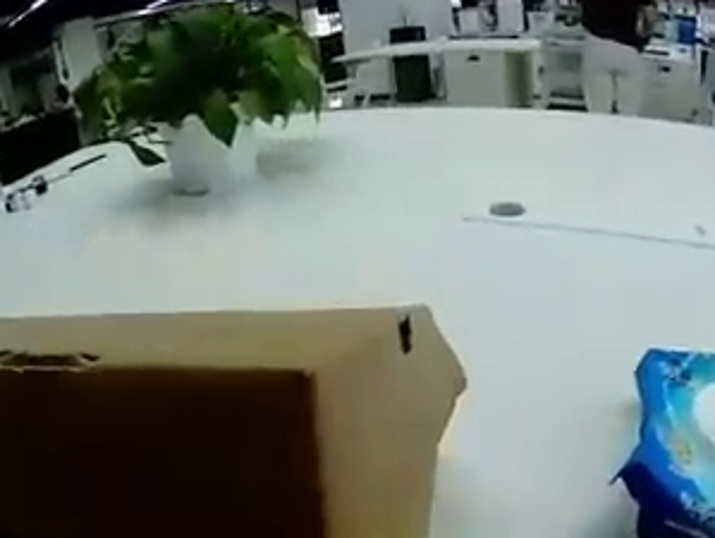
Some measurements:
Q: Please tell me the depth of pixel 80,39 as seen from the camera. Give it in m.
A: Around 5.20m.
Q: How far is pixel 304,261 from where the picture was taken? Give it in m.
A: Its depth is about 0.48m.
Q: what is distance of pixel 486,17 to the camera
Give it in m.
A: Pixel 486,17 sits about 5.03m away.
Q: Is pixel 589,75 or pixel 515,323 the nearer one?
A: I'd say pixel 515,323.
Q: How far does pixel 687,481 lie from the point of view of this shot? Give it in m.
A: I'd estimate 0.16m.
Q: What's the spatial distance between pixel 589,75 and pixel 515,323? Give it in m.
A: Estimated: 2.57m.
